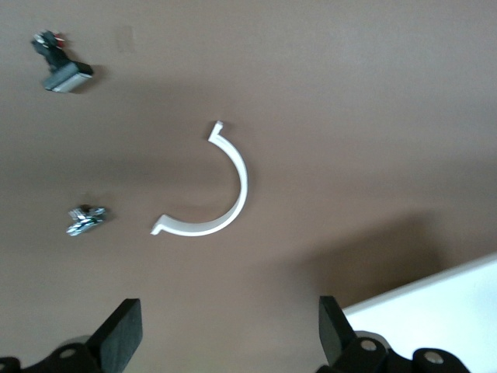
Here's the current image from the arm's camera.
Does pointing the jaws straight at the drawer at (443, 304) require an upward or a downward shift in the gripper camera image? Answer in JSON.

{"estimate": "down"}

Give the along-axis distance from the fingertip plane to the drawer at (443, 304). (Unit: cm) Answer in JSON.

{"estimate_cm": 18.2}

